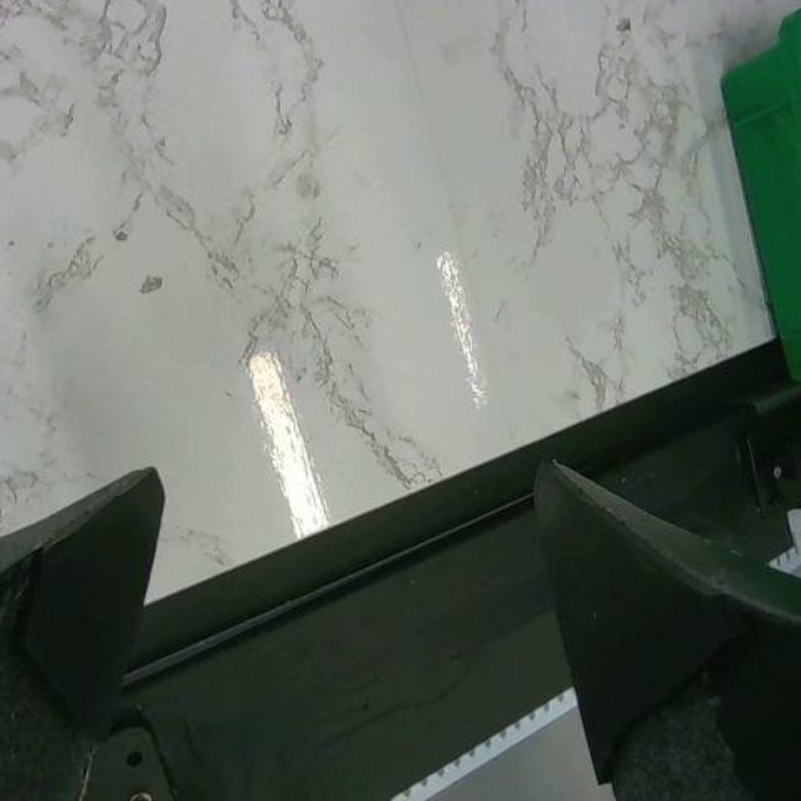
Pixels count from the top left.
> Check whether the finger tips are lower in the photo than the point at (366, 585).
no
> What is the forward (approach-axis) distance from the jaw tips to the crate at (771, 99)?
approx. 329mm
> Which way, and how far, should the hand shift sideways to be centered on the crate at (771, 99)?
right: 268mm
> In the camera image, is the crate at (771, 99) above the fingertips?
yes
